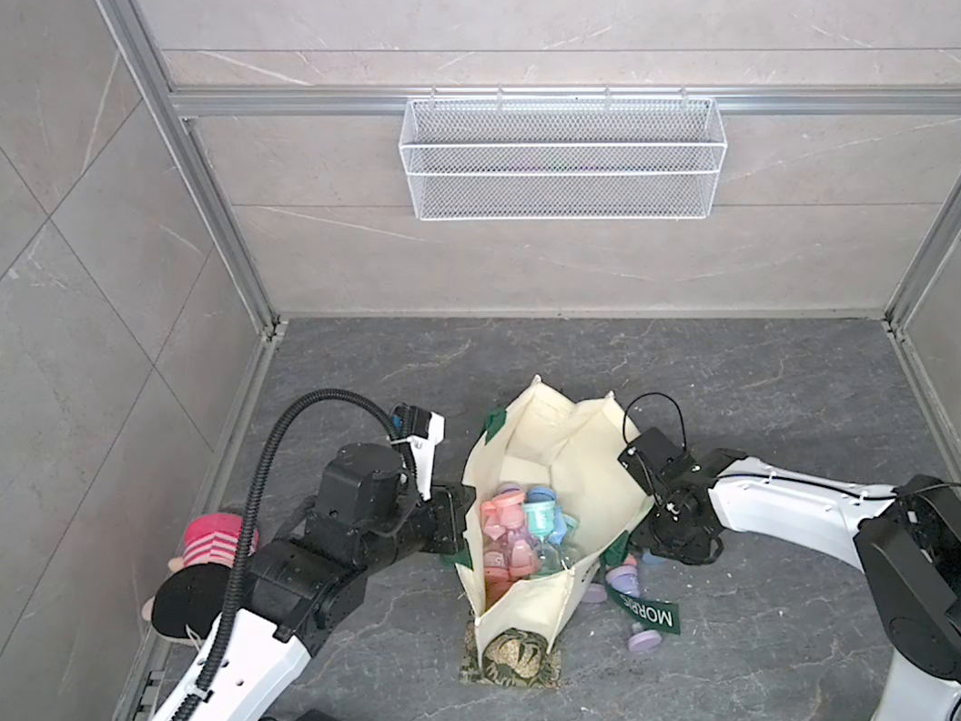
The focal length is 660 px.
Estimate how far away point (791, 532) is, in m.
0.597
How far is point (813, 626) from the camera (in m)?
0.877
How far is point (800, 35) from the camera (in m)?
0.884
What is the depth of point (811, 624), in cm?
87.8
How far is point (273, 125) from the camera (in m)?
0.977
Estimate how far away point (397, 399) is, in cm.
111.8
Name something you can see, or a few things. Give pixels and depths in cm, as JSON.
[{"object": "white wire mesh basket", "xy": [627, 169], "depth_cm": 95.6}]
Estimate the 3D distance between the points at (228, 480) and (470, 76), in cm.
71.4
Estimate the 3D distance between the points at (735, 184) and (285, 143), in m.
0.702
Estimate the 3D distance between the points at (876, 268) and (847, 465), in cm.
39.2
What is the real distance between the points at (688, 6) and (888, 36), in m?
0.281
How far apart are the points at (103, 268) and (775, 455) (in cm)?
97.3
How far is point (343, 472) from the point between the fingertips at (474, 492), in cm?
23.7
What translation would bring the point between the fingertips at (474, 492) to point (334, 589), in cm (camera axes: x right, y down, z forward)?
-8.0, 3.1, -24.0
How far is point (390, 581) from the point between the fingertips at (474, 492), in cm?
26.2
